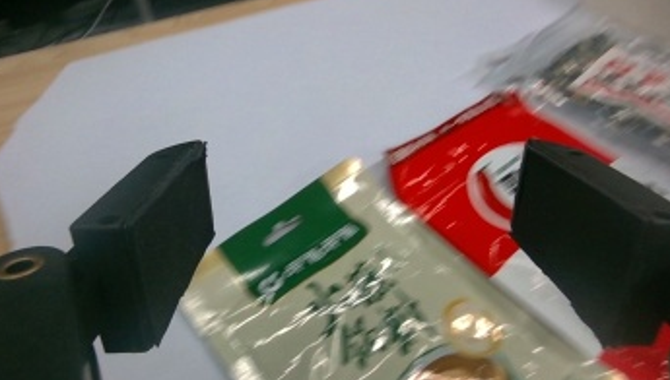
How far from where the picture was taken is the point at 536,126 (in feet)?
0.96

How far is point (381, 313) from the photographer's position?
20.6 cm

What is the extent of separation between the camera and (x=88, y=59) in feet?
1.22

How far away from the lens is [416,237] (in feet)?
0.77

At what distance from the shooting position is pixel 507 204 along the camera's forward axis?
247 mm

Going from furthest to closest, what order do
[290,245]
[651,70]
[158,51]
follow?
[158,51] > [651,70] > [290,245]

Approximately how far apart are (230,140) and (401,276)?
0.500 feet

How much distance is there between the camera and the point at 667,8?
0.39 m

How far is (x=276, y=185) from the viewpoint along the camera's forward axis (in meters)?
0.27

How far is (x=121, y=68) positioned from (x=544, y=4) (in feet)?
1.34

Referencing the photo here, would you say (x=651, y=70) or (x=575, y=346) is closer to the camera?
(x=575, y=346)

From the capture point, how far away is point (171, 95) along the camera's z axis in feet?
1.08

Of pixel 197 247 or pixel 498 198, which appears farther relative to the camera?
pixel 498 198

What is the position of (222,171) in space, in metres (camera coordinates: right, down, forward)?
(-0.073, -0.012, 0.274)

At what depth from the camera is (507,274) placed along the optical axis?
0.717 ft

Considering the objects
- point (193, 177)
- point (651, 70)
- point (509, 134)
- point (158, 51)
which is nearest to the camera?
point (193, 177)

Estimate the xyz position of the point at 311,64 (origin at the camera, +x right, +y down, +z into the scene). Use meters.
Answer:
(-0.020, -0.107, 0.356)

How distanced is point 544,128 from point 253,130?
0.671 ft

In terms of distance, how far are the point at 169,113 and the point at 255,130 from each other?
0.07 metres

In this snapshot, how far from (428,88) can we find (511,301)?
183 mm

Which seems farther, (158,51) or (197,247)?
(158,51)

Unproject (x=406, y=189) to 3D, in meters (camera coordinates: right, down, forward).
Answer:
(0.044, -0.001, 0.257)

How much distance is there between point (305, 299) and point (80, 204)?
0.15 m
